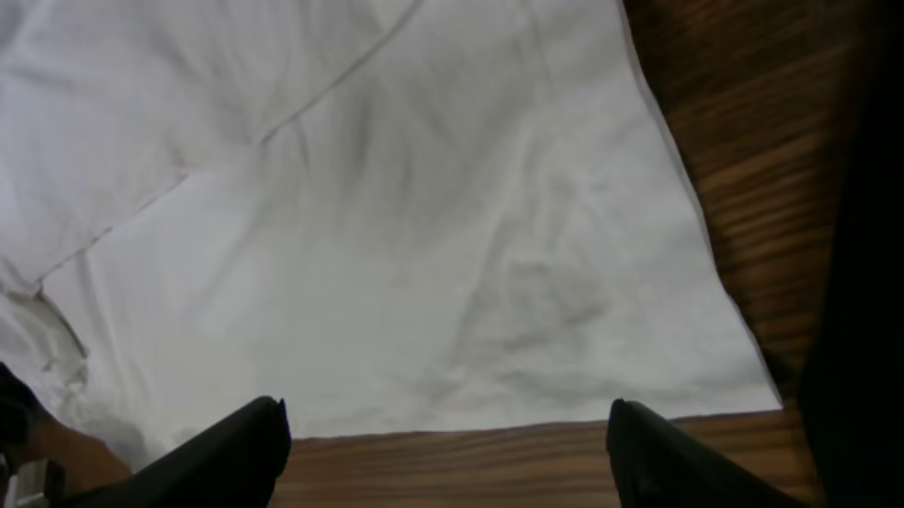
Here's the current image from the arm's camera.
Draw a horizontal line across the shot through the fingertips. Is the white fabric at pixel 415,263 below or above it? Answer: above
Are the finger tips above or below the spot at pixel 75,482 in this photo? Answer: above
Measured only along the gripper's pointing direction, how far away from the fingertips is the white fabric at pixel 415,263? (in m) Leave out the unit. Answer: 0.095
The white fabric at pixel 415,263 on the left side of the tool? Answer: yes
